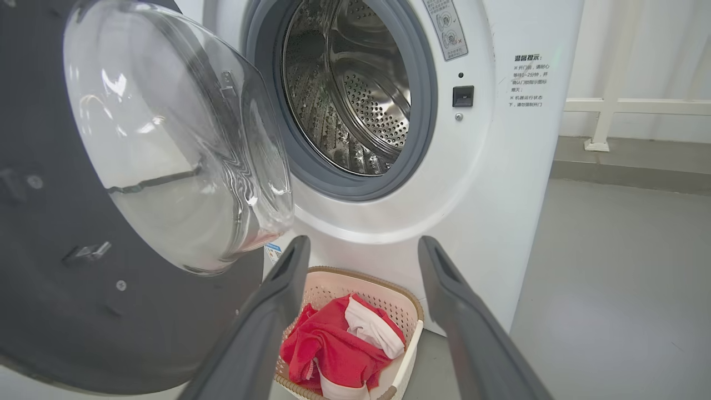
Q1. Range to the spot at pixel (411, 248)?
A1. About 455 millimetres

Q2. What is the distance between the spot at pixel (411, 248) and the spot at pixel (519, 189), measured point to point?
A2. About 189 millimetres

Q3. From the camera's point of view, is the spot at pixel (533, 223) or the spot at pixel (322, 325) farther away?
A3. The spot at pixel (322, 325)

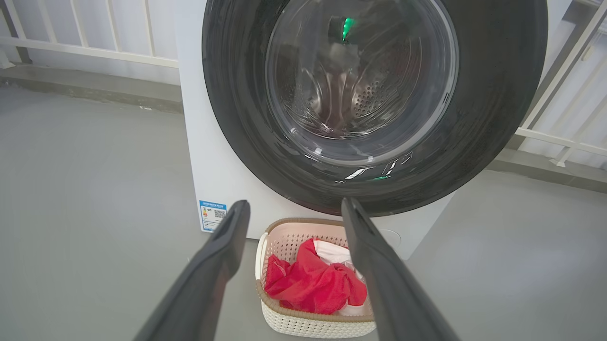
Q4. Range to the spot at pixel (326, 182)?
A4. About 501 millimetres

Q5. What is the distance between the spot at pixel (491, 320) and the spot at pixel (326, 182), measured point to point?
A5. About 633 millimetres

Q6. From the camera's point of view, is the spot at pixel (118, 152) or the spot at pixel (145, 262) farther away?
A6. The spot at pixel (118, 152)

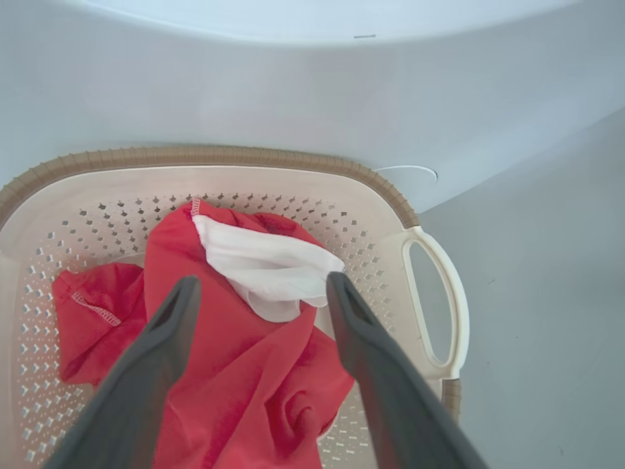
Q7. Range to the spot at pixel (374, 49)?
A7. About 168 millimetres

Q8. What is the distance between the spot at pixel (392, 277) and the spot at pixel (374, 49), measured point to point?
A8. About 196 millimetres

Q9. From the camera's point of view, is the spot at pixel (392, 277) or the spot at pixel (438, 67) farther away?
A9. The spot at pixel (392, 277)

